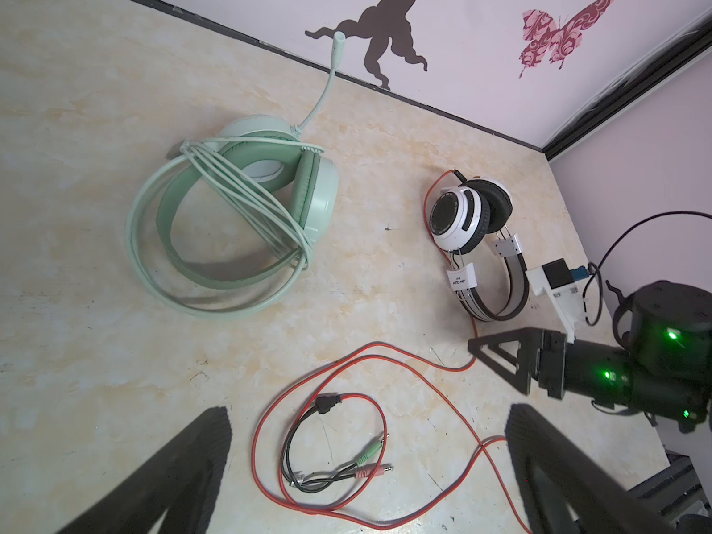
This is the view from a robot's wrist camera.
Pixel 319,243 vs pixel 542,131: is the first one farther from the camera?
no
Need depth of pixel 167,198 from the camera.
0.302 m
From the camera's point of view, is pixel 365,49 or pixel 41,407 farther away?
pixel 365,49
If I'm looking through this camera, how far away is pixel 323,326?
0.371 m
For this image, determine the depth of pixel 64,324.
0.273 m
